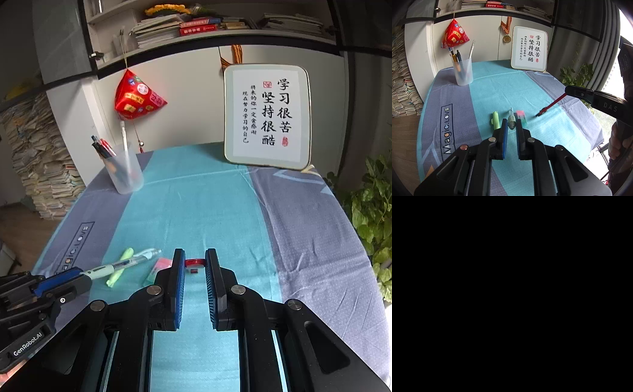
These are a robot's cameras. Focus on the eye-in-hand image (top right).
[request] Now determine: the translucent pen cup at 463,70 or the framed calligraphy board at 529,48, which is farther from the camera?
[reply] the framed calligraphy board
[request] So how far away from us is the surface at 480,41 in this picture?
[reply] approximately 55.2 centimetres
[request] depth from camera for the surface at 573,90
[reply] approximately 13.4 centimetres
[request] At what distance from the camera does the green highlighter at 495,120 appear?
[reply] approximately 20.2 centimetres
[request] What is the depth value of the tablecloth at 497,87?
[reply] approximately 31.1 centimetres
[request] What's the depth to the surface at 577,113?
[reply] approximately 26.4 centimetres
